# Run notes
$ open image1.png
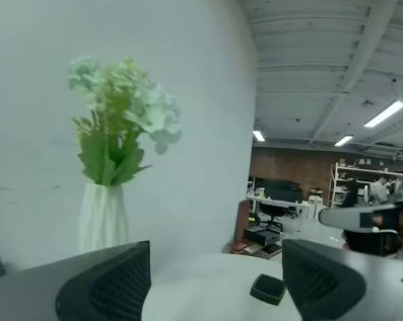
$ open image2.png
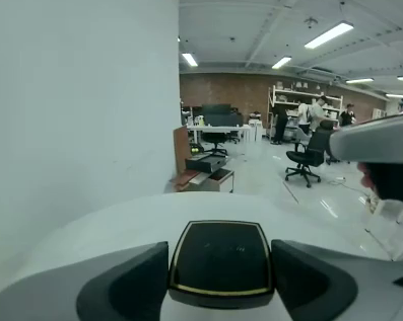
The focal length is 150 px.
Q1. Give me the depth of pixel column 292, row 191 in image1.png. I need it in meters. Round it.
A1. 3.0m.

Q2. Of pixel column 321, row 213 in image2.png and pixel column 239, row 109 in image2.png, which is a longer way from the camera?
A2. Pixel column 239, row 109 in image2.png.

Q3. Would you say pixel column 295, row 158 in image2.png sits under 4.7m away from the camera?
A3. Yes.

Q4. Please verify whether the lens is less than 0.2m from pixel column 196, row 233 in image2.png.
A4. Yes.

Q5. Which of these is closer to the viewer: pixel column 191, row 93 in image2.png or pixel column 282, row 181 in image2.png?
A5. Pixel column 282, row 181 in image2.png.

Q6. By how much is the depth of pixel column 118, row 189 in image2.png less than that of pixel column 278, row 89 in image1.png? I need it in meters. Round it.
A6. 2.0m.

